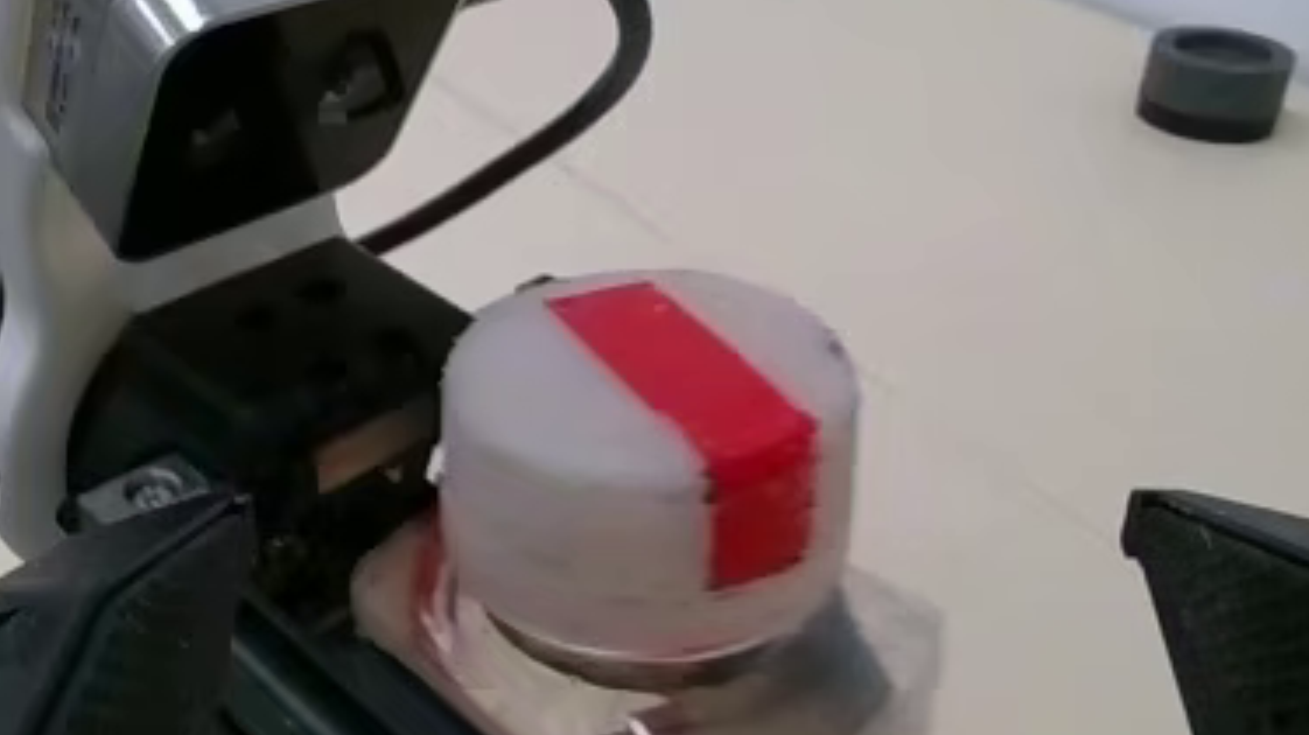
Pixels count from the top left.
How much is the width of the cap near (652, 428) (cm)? 3.5
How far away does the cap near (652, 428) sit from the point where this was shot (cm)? 11.2
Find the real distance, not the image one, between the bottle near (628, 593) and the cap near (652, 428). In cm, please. 1.4
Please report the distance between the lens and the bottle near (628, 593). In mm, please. 115
